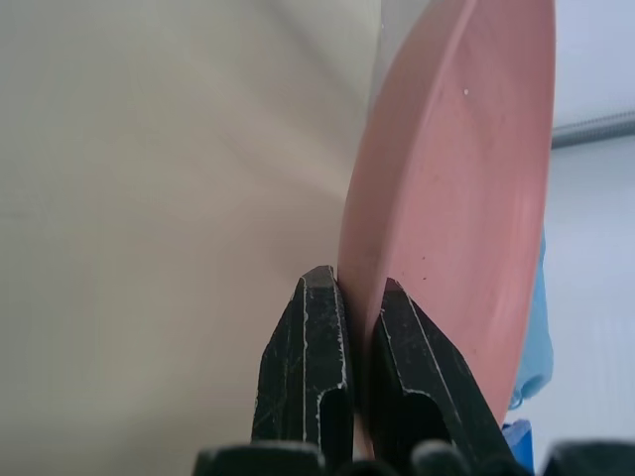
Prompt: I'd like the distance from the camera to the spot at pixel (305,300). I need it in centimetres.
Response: About 7 cm.

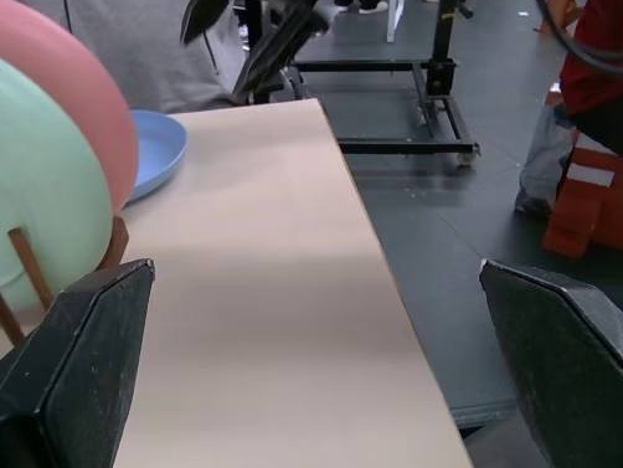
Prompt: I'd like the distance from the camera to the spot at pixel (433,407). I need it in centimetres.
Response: About 28 cm.

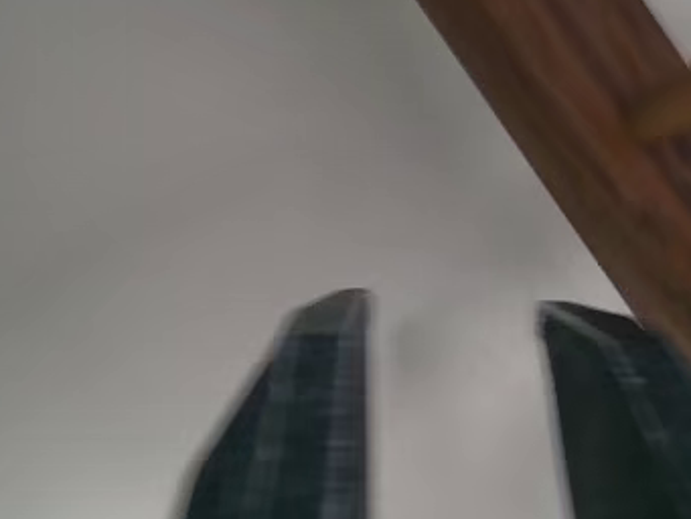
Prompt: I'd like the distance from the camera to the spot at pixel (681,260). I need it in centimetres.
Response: About 11 cm.

